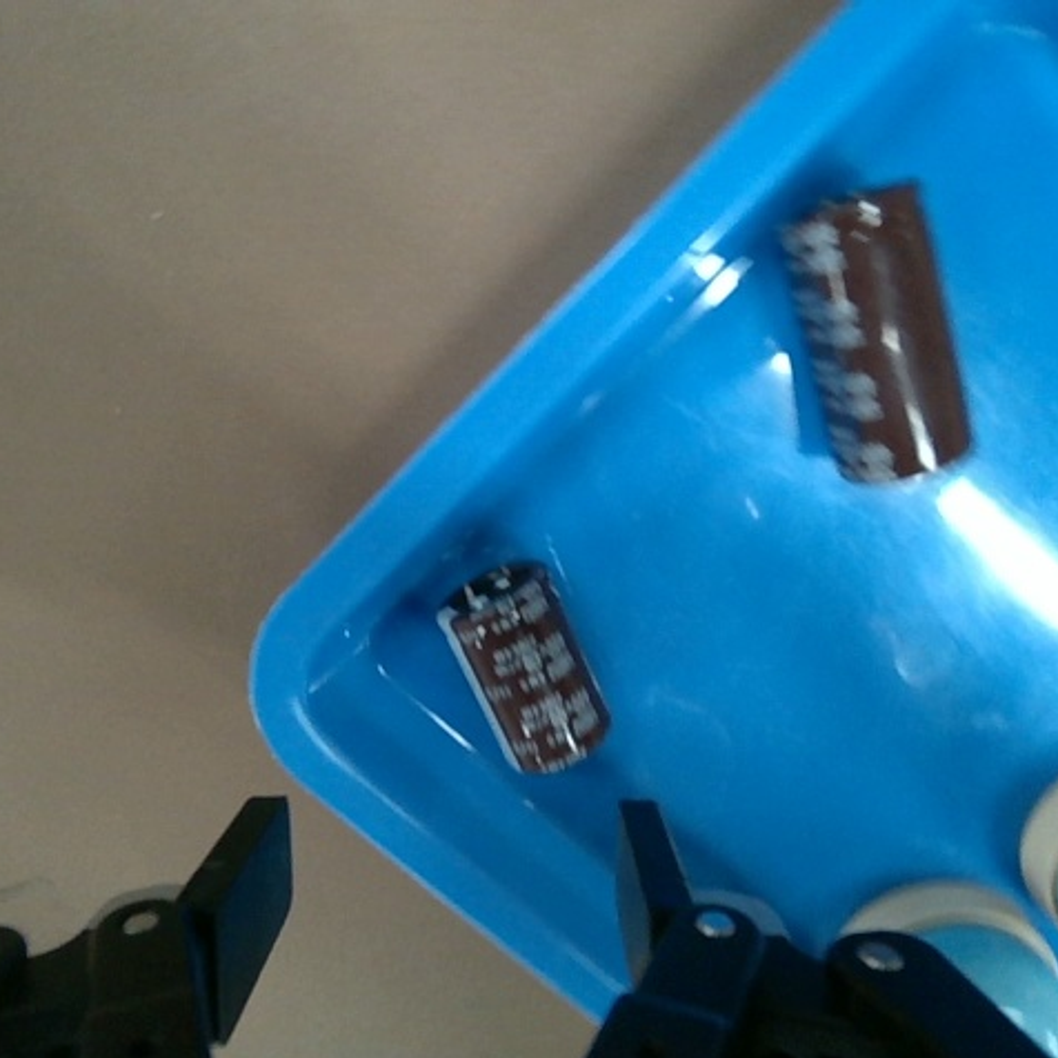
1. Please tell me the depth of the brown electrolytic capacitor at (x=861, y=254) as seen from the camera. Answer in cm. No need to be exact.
The camera is 18 centimeters from the brown electrolytic capacitor at (x=861, y=254).
